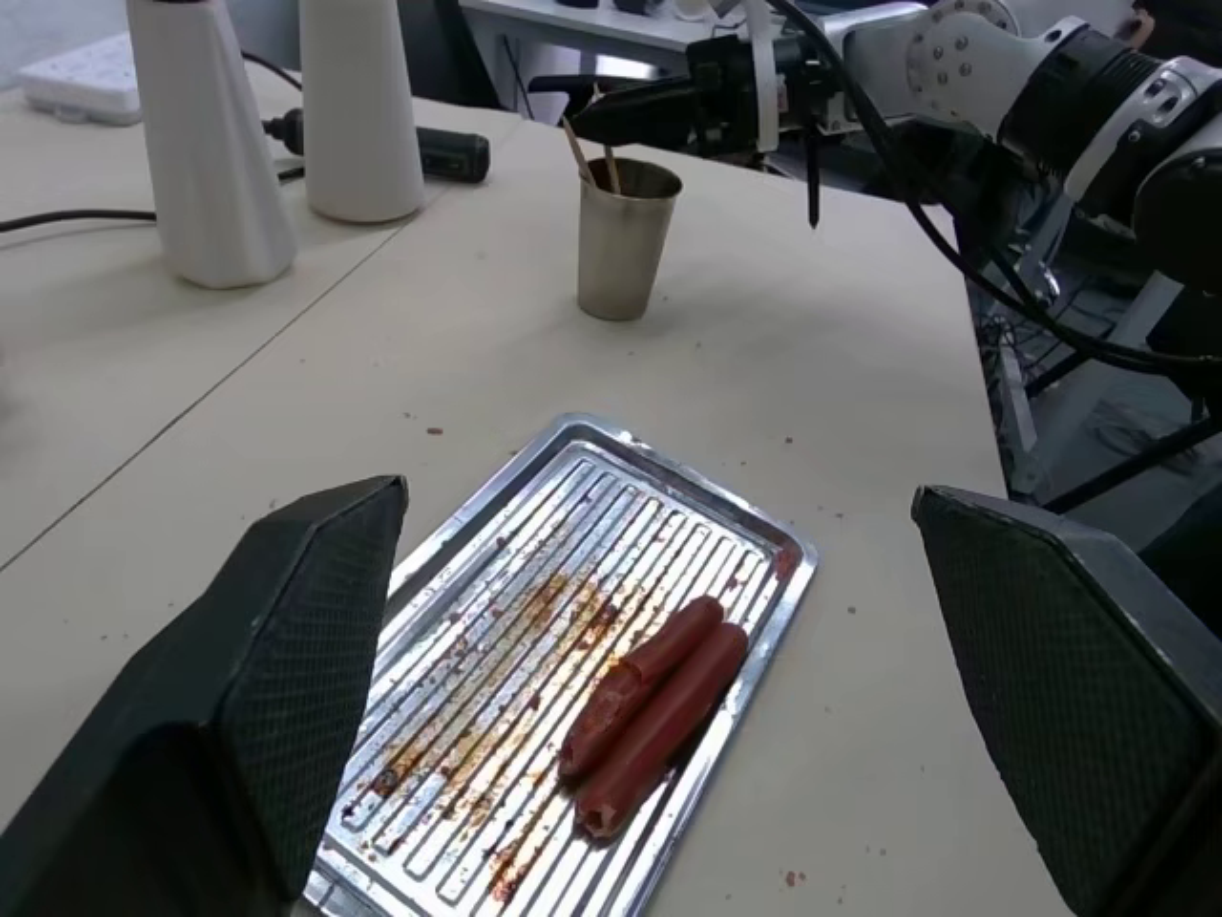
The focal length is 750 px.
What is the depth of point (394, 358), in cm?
42.0
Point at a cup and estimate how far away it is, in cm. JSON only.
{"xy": [625, 224], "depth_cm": 42.0}
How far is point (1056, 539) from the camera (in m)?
0.074
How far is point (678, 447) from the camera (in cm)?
38.2
